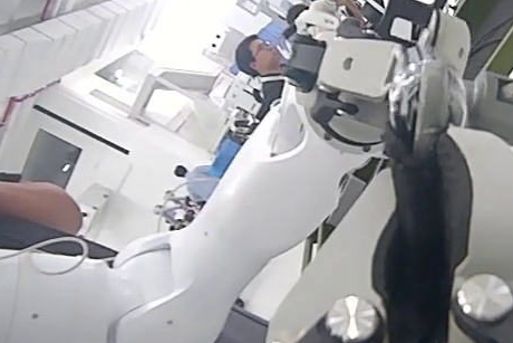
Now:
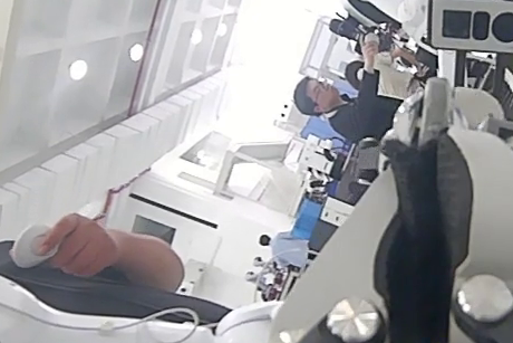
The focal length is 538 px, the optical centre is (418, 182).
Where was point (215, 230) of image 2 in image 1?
[126, 156]
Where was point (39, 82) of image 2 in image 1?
out of view
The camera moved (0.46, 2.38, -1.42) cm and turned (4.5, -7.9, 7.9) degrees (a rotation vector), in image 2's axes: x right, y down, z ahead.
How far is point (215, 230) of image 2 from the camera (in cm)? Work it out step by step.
Same point in image 1: (126, 156)
Lens distortion: small
Corrected for the turn = (126, 156) rotated by (-4.5, 7.9, -7.9) degrees = (217, 232)
Shift in x = 217 - 215 = 2 px, too small to triangulate
Estimated depth ≈ 563.0 cm
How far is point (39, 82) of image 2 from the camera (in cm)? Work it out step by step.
Same point in image 1: out of view, so can't triangulate
Estimated depth ≈ 448.0 cm
